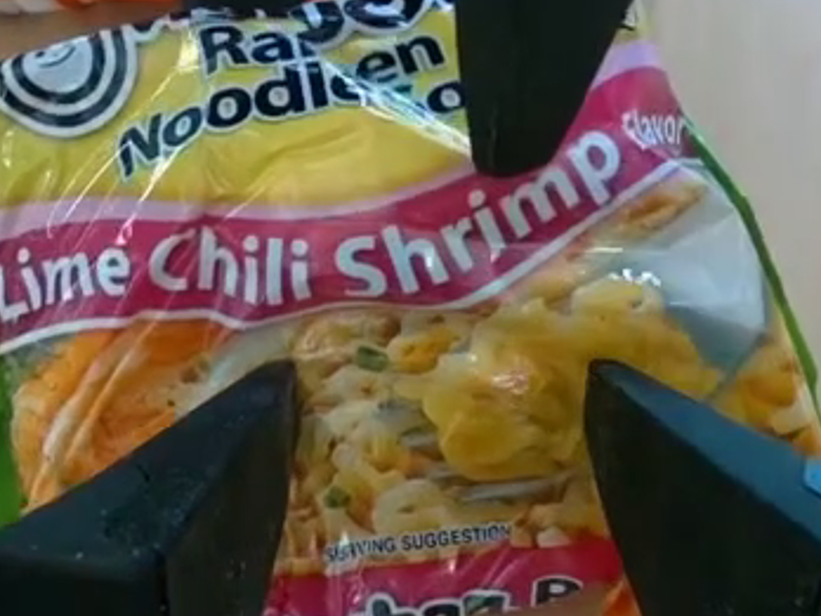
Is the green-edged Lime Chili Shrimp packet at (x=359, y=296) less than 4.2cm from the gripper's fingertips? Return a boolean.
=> true
